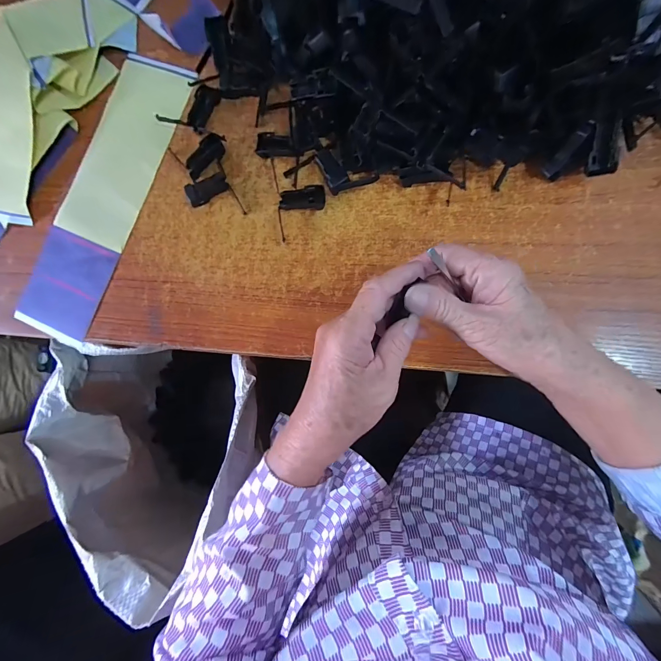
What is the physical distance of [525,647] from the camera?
171 mm

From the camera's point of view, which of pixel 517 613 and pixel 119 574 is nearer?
pixel 517 613

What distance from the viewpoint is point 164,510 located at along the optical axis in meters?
0.504

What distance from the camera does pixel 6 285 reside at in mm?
364

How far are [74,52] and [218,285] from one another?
30.6cm

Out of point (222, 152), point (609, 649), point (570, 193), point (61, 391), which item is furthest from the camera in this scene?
point (61, 391)

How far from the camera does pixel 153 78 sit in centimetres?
36.3

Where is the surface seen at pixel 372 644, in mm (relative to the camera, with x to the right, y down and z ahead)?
(28, 209, 213)

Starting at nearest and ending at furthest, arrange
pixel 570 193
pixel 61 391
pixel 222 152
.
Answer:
pixel 570 193 < pixel 222 152 < pixel 61 391

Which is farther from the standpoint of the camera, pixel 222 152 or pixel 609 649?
pixel 222 152

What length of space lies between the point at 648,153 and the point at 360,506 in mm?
425

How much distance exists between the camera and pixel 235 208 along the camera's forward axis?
0.338 metres

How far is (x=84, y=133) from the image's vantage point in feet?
1.204

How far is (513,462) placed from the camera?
376 millimetres

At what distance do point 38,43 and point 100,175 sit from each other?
15.4cm

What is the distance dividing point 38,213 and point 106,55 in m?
0.195

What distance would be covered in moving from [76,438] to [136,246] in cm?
29.5

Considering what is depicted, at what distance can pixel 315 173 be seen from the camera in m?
0.328

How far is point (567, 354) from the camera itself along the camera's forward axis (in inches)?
7.68

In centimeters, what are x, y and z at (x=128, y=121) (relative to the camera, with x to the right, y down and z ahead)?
(-22.7, -23.5, 35.9)

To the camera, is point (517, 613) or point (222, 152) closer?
point (517, 613)

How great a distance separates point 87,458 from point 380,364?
1.508 feet

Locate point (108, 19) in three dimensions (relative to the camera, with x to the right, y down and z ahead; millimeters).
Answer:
(-250, -350, 359)
